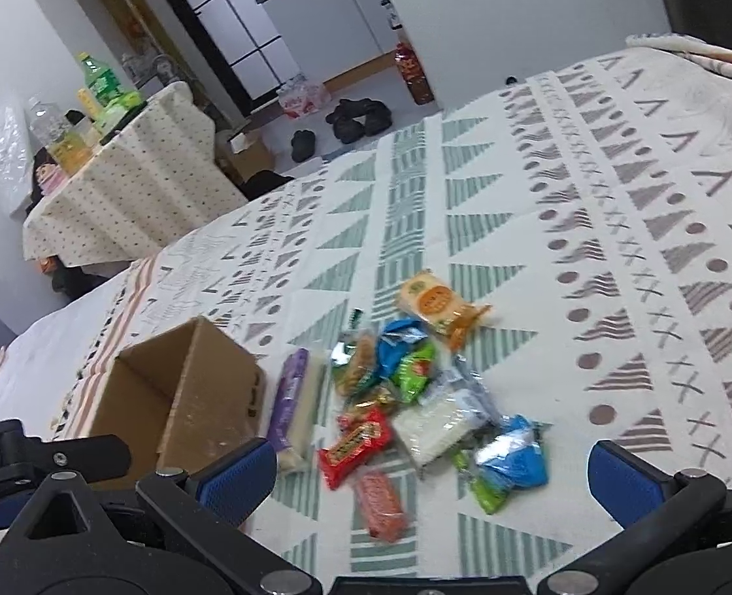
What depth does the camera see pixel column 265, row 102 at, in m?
Depth: 3.402 m.
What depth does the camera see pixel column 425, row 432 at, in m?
Depth: 0.320 m.
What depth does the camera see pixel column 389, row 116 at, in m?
Depth: 2.006 m.
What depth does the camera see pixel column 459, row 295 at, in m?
Depth: 0.428 m.
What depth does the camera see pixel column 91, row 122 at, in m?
Depth: 1.161 m.
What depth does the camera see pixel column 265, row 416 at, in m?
Depth: 0.447 m.
